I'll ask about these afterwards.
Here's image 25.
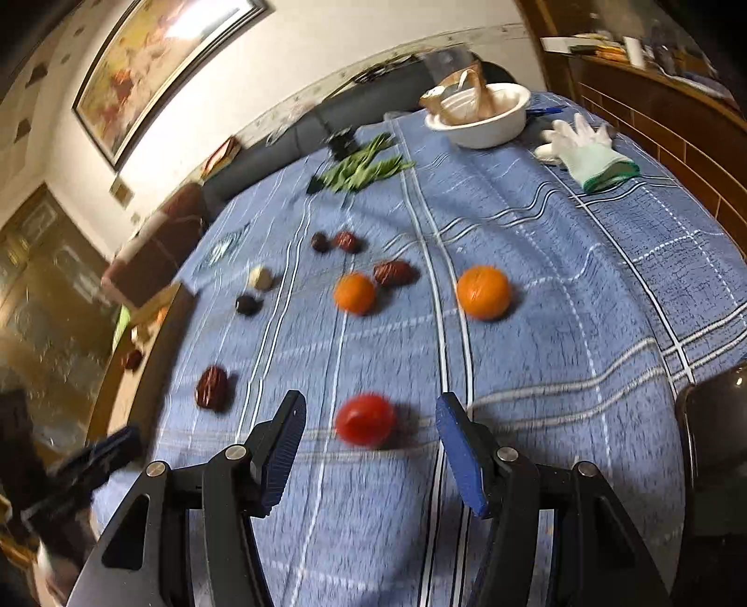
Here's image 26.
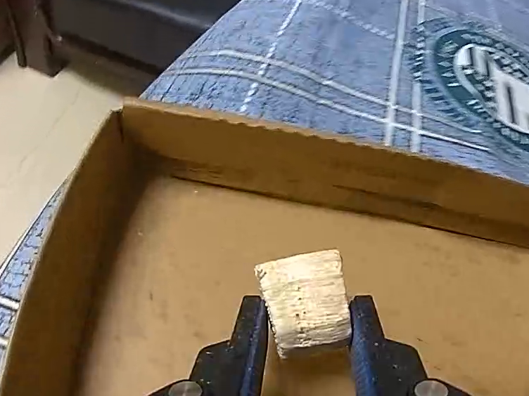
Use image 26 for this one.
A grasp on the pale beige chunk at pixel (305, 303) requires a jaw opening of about 2.1 cm.
